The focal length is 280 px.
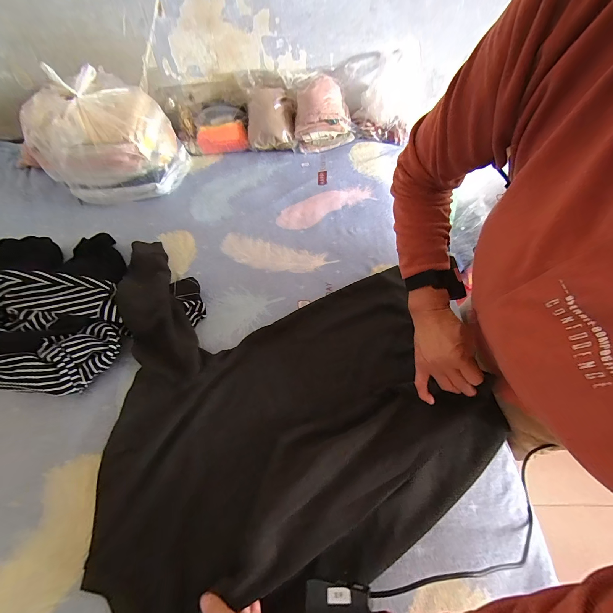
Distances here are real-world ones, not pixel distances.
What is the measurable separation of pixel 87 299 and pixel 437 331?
0.630 m

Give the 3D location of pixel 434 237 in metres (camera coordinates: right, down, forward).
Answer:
(0.186, -0.099, 0.400)

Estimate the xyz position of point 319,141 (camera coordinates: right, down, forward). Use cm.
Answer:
(4.5, -56.0, 93.8)

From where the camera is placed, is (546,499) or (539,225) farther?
(546,499)

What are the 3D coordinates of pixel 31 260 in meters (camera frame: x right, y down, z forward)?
(-0.690, -0.115, 0.692)

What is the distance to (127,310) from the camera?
0.582 m

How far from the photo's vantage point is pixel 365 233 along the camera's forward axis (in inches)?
28.90

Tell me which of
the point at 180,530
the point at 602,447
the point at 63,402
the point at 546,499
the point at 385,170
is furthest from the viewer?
the point at 546,499

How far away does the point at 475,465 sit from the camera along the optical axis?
0.440 metres

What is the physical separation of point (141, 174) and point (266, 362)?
72.9 cm

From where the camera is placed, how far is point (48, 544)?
42.0cm

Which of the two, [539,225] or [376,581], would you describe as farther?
[376,581]

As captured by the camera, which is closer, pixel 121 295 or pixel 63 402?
pixel 63 402

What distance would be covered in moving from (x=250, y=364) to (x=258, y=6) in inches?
40.20

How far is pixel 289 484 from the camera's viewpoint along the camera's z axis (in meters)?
0.417

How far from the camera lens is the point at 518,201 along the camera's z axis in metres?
0.243

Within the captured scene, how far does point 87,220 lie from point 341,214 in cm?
78.4

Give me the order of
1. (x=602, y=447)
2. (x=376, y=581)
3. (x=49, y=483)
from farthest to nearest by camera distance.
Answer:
(x=49, y=483), (x=376, y=581), (x=602, y=447)

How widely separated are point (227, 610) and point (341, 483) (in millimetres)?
194

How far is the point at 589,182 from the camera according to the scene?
185mm

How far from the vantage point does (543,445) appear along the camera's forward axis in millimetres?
467

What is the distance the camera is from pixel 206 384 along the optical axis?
51.4 cm

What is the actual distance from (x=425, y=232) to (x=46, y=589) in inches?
29.54
